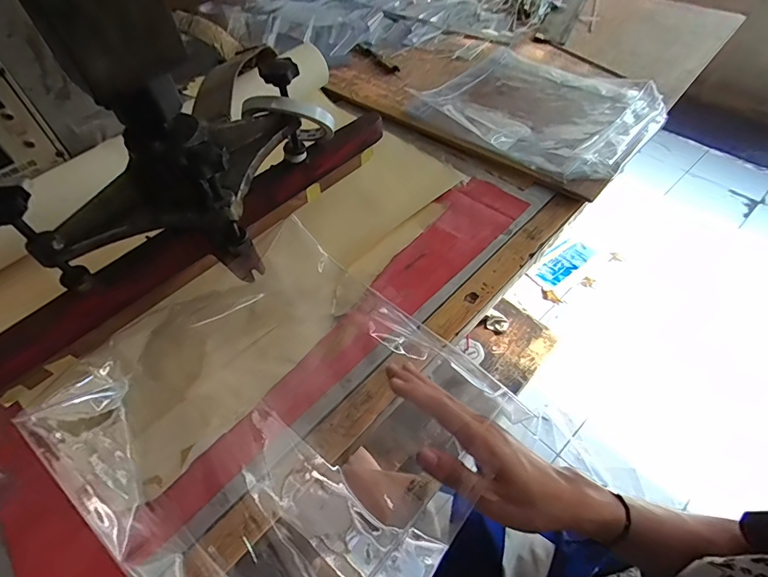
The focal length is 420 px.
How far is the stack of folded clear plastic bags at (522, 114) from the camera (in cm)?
64.6
